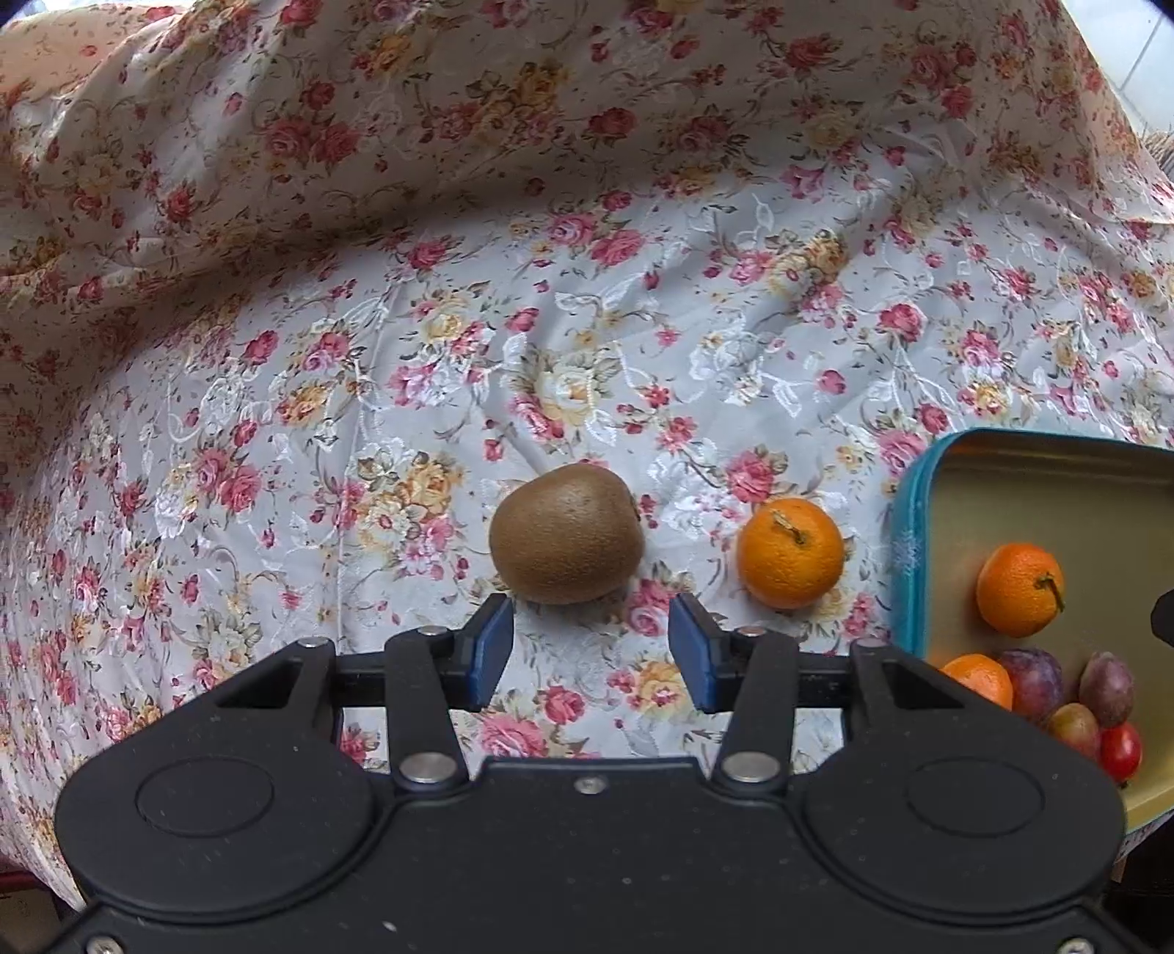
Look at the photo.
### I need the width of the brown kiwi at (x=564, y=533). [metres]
roughly 0.055 metres

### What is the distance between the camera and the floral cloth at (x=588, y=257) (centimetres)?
27.1 centimetres from the camera.

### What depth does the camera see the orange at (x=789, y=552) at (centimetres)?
Looks like 19.0 centimetres.

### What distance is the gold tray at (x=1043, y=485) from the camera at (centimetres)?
21.3 centimetres or so.

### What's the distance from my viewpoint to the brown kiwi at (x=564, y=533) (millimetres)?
About 189 millimetres.

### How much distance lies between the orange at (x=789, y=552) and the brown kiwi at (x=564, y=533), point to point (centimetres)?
Close to 8.2 centimetres.

